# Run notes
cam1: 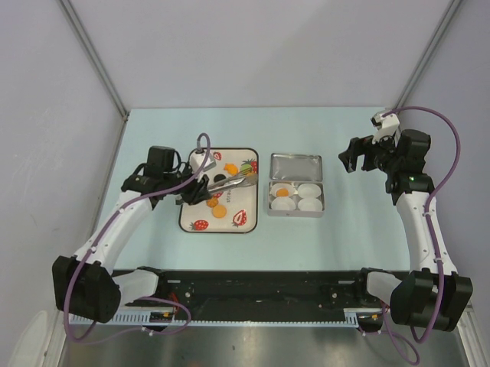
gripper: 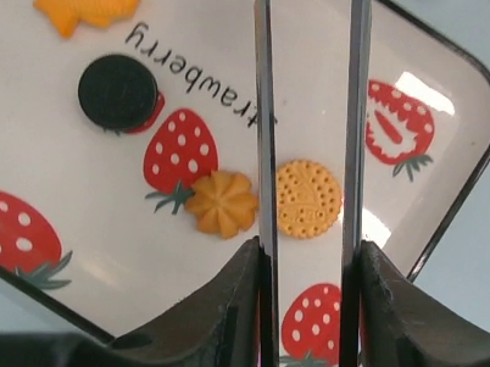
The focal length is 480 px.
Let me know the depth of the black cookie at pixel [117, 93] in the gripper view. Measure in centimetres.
28.4
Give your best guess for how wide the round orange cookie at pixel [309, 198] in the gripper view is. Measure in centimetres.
3.9
